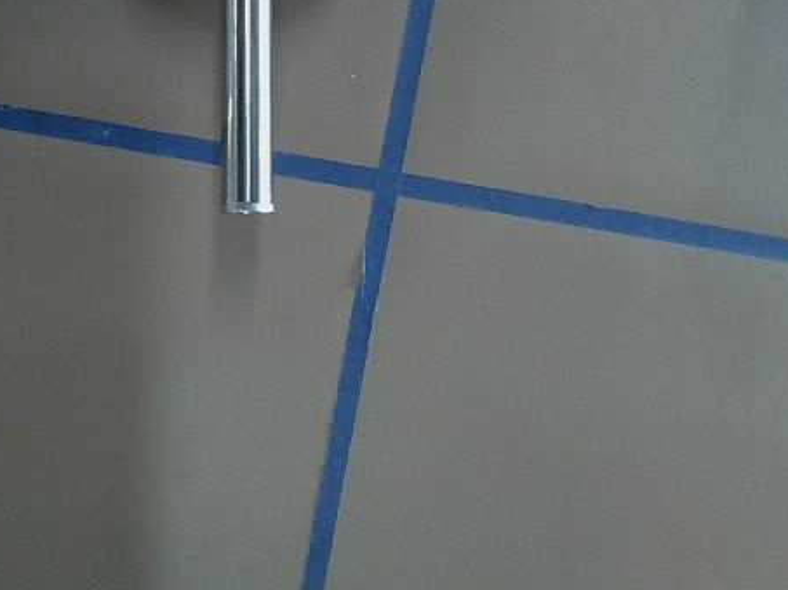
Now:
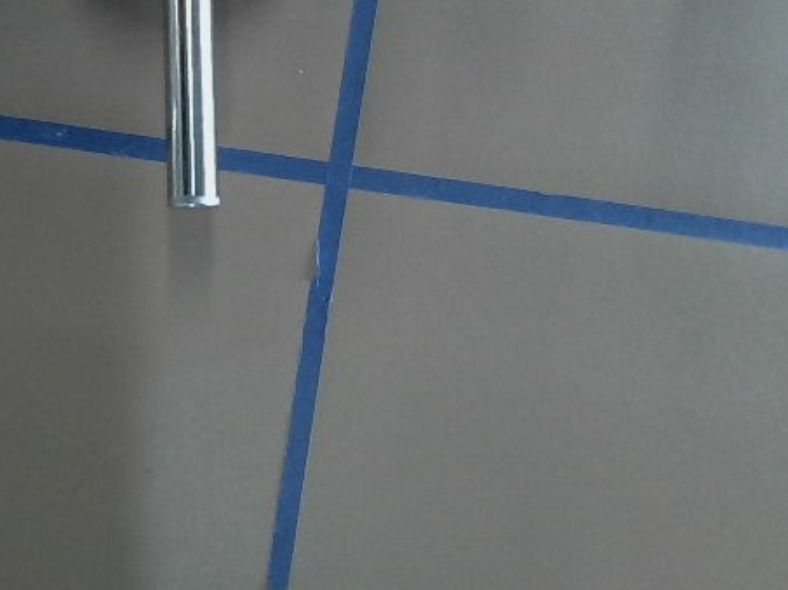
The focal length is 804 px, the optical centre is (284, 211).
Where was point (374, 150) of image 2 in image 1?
[425, 158]
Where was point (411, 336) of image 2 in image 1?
[456, 348]
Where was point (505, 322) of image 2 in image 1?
[552, 337]
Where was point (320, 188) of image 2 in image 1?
[369, 195]
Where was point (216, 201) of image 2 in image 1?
[270, 208]
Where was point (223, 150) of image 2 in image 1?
[274, 154]
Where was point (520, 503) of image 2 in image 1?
[561, 520]
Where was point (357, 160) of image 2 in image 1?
[407, 168]
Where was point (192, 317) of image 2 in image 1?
[234, 322]
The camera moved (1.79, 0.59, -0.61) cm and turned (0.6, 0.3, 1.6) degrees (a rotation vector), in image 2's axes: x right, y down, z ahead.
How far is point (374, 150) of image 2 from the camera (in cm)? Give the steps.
In image 1: (425, 158)
Lens distortion: small
Without the rotation = (425, 158) rotated by (-0.6, -0.3, -1.6) degrees = (419, 163)
Shift in x = 419 − 374 = 45 px
Pixels from centre = 419 − 284 = 135 px
Depth = (focal length × move right − pixels from centre × move ahead) ÷ shift = (804 × 1.79 − 135 × (-0.61)) ÷ 45 = (1439.16 − (-82.35)) ÷ 45 = 1521.51 ÷ 45 = 33.8 cm
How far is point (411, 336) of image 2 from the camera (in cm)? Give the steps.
In image 1: (456, 348)
Lens distortion: small
Without the rotation = (456, 348) rotated by (-0.6, -0.3, -1.6) degrees = (456, 352)
Shift in x = 456 − 411 = 45 px
Pixels from centre = 456 − 284 = 172 px
Depth = (focal length × move right − pixels from centre × move ahead) ÷ shift = (804 × 1.79 − 172 × (-0.61)) ÷ 45 = (1439.16 − (-104.92)) ÷ 45 = 1544.08 ÷ 45 = 34.3 cm
